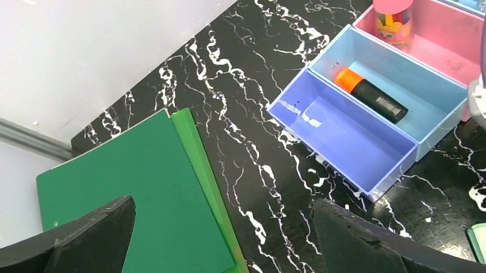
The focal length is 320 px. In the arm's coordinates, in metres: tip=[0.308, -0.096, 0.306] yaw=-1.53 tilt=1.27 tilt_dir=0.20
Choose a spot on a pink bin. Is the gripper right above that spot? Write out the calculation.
Pink bin: pixel (447, 39)
Where the gripper would land: (328, 258)
Gap right in the image ~ 0.177 m
Gap up in the image ~ 0.258 m
Image right, in the arm's axes = (cos(yaw), sin(yaw)) = (cos(-1.53), sin(-1.53)) = (0.041, -0.999)
Image up, in the arm's axes = (-sin(yaw), cos(yaw)) = (0.999, 0.041)
Move = gap right * image right + gap up * image up = 0.177 * (0.041, -0.999) + 0.258 * (0.999, 0.041) = (0.265, -0.166) m
New position = tip + move = (0.308, -0.096) + (0.265, -0.166) = (0.573, -0.262) m
Length of the move = sqrt(0.265**2 + (-0.166)**2) = 0.313 m
Lined up (within 0.02 m)? 0.313 >= 0.02, so no
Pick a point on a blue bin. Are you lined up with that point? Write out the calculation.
Blue bin: pixel (434, 100)
Where the gripper would land: (328, 258)
Gap right in the image ~ 0.147 m
Gap up in the image ~ 0.179 m
Image right, in the arm's axes = (cos(yaw), sin(yaw)) = (cos(-1.53), sin(-1.53)) = (0.041, -0.999)
Image up, in the arm's axes = (-sin(yaw), cos(yaw)) = (0.999, 0.041)
Move = gap right * image right + gap up * image up = 0.147 * (0.041, -0.999) + 0.179 * (0.999, 0.041) = (0.185, -0.140) m
New position = tip + move = (0.308, -0.096) + (0.185, -0.140) = (0.493, -0.236) m
Length of the move = sqrt(0.185**2 + (-0.140)**2) = 0.232 m
Lined up (within 0.02 m)? 0.232 >= 0.02, so no
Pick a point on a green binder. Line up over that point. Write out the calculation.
Green binder: pixel (179, 249)
Where the gripper would land: (328, 258)
Gap right in the image ~ -0.210 m
Gap up in the image ~ 0.016 m
Image right, in the arm's axes = (cos(yaw), sin(yaw)) = (cos(-1.53), sin(-1.53)) = (0.041, -0.999)
Image up, in the arm's axes = (-sin(yaw), cos(yaw)) = (0.999, 0.041)
Move = gap right * image right + gap up * image up = -0.210 * (0.041, -0.999) + 0.016 * (0.999, 0.041) = (0.007, 0.210) m
New position = tip + move = (0.308, -0.096) + (0.007, 0.210) = (0.315, 0.114) m
Length of the move = sqrt(0.007**2 + 0.210**2) = 0.210 m
Lined up already (within 0.02 m)? 0.210 >= 0.02, so no
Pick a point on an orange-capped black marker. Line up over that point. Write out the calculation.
Orange-capped black marker: pixel (348, 79)
Where the gripper would land: (328, 258)
Gap right in the image ~ 0.055 m
Gap up in the image ~ 0.235 m
Image right, in the arm's axes = (cos(yaw), sin(yaw)) = (cos(-1.53), sin(-1.53)) = (0.041, -0.999)
Image up, in the arm's axes = (-sin(yaw), cos(yaw)) = (0.999, 0.041)
Move = gap right * image right + gap up * image up = 0.055 * (0.041, -0.999) + 0.235 * (0.999, 0.041) = (0.237, -0.045) m
New position = tip + move = (0.308, -0.096) + (0.237, -0.045) = (0.545, -0.141) m
Length of the move = sqrt(0.237**2 + (-0.045)**2) = 0.241 m
Lined up already (within 0.02 m)? 0.241 >= 0.02, so no
